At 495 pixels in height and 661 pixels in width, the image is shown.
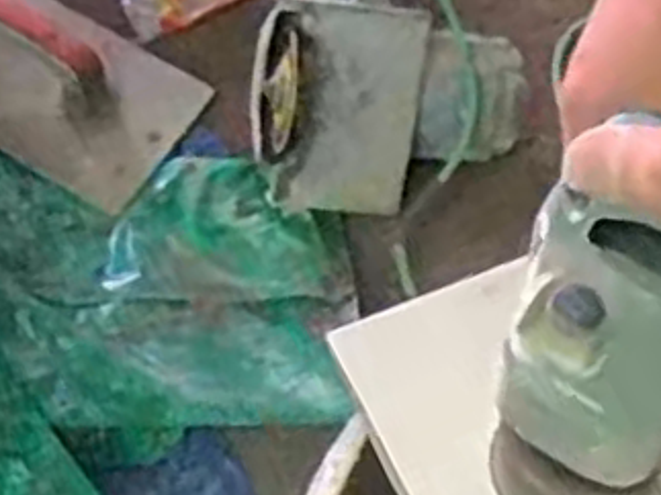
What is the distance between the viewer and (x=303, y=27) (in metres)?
0.89

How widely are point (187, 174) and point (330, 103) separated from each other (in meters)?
0.14

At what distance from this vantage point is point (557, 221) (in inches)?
14.15

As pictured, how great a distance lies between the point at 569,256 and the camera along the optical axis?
1.172 feet

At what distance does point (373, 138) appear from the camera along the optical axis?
0.91 metres

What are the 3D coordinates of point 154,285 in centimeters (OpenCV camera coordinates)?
(-12.5, 2.6, 87.7)

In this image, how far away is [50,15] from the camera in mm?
969

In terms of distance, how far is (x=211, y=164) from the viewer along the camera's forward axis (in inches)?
37.70

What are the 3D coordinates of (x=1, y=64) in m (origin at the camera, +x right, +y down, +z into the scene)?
(-0.257, -0.142, 0.941)

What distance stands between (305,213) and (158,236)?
4.39 inches

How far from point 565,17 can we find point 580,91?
71.7cm

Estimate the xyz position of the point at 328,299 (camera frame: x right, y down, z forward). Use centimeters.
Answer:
(-0.2, 3.6, 88.9)

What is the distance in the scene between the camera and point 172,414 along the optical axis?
81.2 centimetres

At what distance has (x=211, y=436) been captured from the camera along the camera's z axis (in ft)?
2.67

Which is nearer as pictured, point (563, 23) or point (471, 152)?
point (471, 152)

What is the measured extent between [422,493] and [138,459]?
1.308ft

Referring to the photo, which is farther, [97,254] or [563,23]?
[563,23]

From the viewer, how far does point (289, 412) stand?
819mm

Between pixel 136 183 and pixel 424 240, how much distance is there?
0.23m
